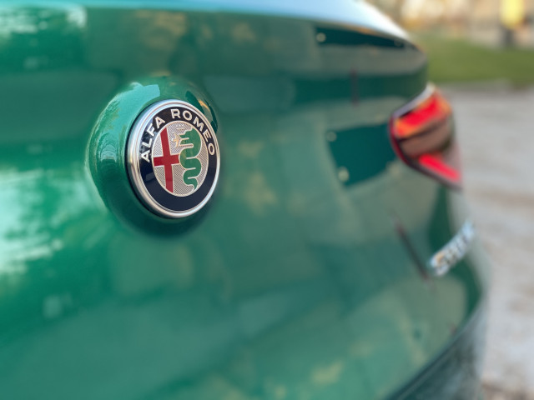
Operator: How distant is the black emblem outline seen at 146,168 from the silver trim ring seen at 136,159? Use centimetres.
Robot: 0.8 cm.
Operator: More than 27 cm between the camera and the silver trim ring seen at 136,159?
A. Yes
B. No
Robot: A.
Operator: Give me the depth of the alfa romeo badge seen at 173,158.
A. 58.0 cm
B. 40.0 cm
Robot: A.
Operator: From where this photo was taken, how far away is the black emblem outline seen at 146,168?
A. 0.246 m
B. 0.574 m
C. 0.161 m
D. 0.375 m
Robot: B.
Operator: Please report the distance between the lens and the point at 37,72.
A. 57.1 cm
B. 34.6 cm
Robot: A.
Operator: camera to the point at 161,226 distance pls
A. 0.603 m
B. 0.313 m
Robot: A.
